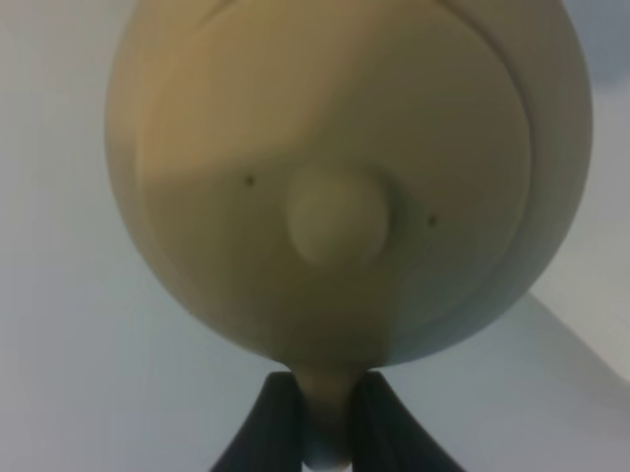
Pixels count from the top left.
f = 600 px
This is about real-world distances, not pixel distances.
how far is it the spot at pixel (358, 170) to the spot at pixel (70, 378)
My estimate is 31.3 centimeters.
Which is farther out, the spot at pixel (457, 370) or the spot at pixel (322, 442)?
The spot at pixel (457, 370) sits farther back.
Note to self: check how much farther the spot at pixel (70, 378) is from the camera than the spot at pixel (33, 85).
5.8 centimeters more distance.
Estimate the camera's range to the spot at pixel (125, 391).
It's 36.0 centimeters away.
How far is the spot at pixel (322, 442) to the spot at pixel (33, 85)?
~25.3 centimeters
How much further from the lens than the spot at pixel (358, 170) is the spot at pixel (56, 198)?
Roughly 22.1 centimeters farther from the camera.
